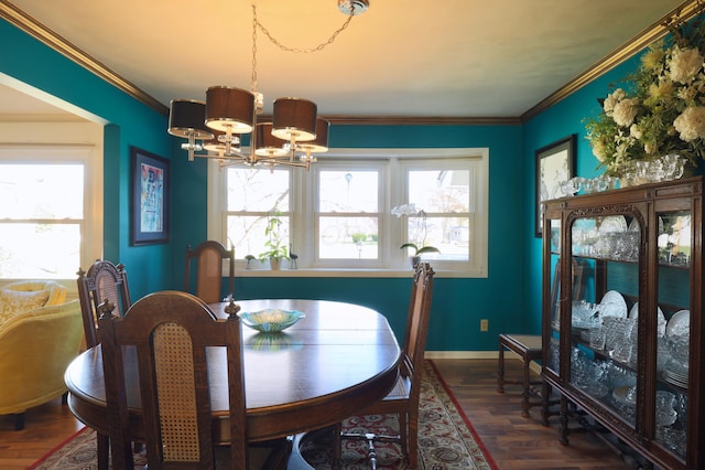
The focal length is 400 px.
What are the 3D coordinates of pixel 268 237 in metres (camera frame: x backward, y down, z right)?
(-4.10, 0.03, -0.87)

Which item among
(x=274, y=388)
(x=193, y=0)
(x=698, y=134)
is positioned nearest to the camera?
(x=274, y=388)

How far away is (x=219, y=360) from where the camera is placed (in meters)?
1.60

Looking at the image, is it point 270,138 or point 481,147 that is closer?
point 270,138

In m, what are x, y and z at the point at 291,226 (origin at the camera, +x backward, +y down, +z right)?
(-4.14, -0.09, -0.64)

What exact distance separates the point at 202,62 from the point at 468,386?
317cm

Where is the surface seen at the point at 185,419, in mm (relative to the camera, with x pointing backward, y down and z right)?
(-1144, 531, -480)

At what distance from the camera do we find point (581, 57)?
258 cm

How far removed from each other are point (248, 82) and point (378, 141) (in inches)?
56.2

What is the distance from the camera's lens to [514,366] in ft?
12.4

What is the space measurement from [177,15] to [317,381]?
1.98 metres

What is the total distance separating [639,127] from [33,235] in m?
5.23

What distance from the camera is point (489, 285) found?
396cm

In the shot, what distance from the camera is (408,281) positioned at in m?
3.96

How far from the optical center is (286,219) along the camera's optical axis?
414 centimetres

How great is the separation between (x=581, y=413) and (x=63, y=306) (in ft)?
11.7

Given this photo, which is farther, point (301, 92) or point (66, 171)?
point (66, 171)

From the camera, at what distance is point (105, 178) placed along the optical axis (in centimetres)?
310

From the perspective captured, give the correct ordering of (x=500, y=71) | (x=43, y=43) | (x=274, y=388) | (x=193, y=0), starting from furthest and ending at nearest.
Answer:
(x=500, y=71), (x=43, y=43), (x=193, y=0), (x=274, y=388)

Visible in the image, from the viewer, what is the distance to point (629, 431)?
1.88m

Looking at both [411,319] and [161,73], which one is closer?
[411,319]

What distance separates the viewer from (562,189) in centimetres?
264

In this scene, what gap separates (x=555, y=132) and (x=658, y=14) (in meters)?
1.29
